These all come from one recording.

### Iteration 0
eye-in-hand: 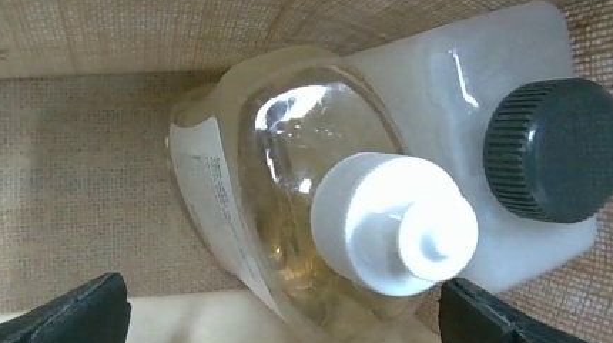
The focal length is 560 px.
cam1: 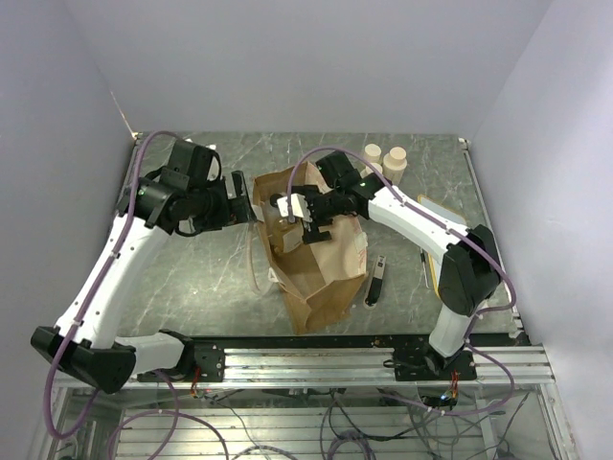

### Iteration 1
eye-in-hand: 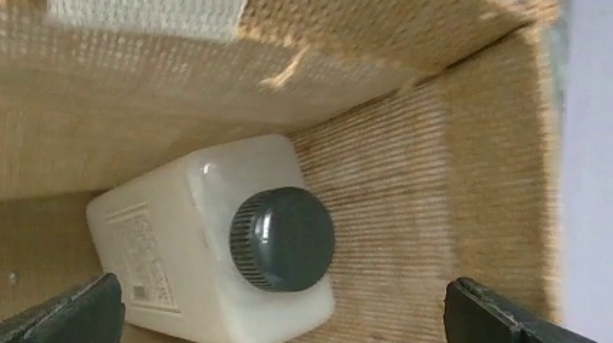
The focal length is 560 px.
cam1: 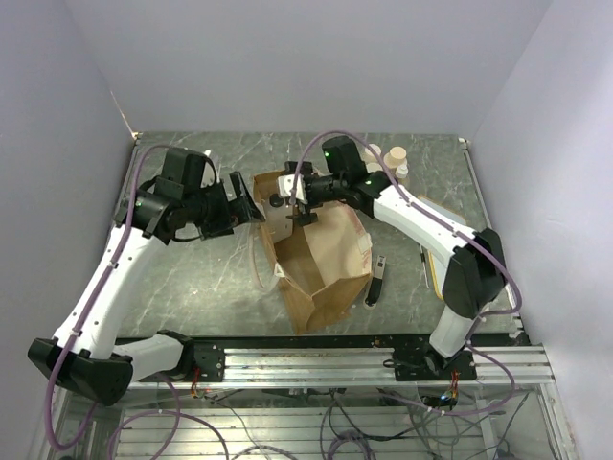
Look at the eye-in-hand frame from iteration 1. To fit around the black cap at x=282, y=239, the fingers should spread three centimetres.
